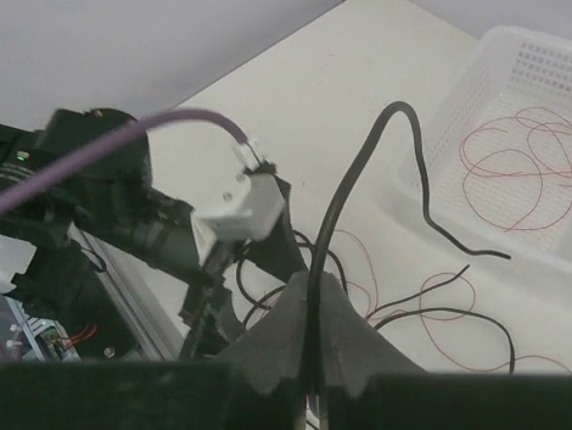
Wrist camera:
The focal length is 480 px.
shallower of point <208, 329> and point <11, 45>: point <208, 329>
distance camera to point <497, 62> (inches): 28.1
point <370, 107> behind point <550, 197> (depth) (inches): 6.0
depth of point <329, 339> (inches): 3.6
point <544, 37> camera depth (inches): 26.6
